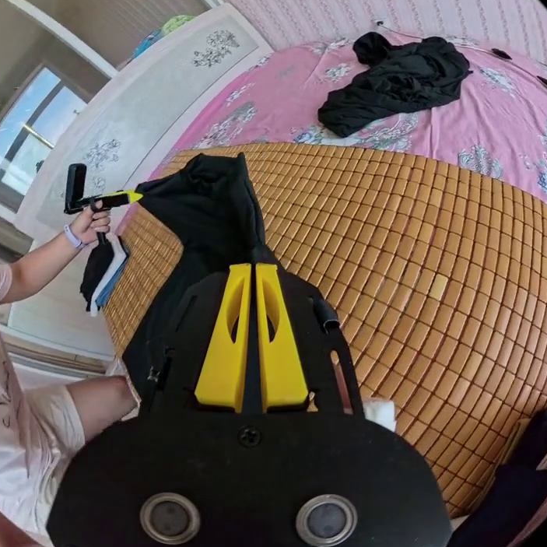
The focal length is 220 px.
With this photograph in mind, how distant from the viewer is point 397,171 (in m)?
0.37

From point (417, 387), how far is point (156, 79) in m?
1.51

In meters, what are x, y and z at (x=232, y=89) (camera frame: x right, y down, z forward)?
(-0.216, -1.088, 1.000)

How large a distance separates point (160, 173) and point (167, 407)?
1163 millimetres

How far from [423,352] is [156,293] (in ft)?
2.04

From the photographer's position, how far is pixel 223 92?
100.1cm

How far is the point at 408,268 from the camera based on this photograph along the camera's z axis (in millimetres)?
307

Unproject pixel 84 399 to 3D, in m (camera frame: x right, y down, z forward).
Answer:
(-0.588, 0.416, 0.458)

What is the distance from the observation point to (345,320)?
0.33 meters

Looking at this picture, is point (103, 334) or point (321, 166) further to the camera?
point (103, 334)

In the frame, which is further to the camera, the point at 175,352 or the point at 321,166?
the point at 321,166

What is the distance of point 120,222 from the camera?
950mm

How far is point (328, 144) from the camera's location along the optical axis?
1.595 feet

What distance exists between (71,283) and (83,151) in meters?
0.79

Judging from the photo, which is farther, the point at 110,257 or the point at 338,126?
the point at 110,257

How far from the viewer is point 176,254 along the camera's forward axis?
0.59m

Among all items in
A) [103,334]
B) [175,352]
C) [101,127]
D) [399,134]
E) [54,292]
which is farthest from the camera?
[103,334]

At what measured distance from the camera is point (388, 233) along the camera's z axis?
0.34 metres

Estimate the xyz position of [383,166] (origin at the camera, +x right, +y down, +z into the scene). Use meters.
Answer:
(0.232, -0.216, 0.390)

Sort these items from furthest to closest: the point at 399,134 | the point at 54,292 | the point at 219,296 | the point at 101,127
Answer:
1. the point at 54,292
2. the point at 101,127
3. the point at 399,134
4. the point at 219,296

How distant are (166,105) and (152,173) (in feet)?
1.28

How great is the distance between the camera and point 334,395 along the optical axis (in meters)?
0.06

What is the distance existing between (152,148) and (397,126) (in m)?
1.10
